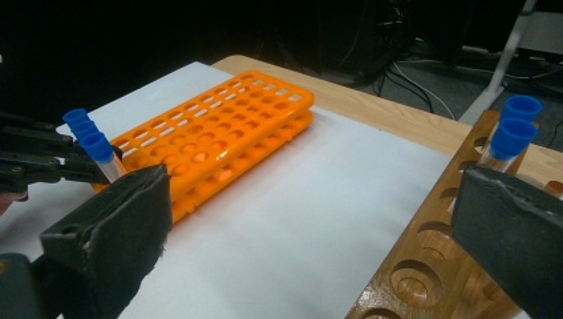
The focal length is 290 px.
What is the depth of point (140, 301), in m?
0.230
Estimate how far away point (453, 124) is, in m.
0.380
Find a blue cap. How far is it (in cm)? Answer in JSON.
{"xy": [514, 136], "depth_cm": 14.4}
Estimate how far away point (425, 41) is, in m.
1.716
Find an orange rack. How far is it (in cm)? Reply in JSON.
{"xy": [214, 136], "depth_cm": 30.3}
